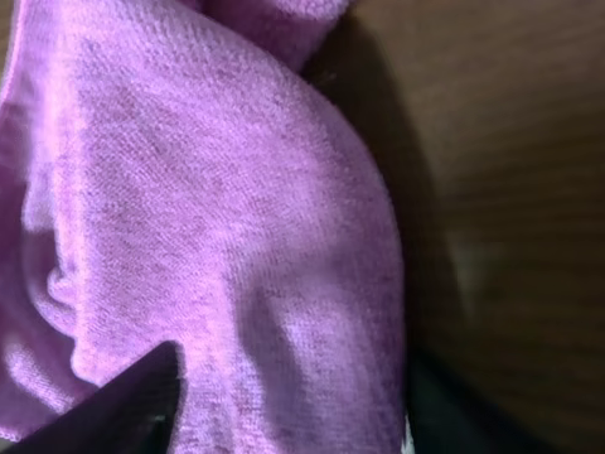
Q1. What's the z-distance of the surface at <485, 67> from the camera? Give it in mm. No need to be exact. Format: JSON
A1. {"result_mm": 88}

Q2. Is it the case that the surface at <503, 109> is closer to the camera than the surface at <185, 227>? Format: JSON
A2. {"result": true}

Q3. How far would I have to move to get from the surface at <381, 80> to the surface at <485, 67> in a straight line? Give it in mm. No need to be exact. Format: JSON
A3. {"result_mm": 24}

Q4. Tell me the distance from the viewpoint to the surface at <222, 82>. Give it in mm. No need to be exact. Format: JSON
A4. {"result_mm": 99}

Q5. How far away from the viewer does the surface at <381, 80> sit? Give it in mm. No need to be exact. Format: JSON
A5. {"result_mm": 102}

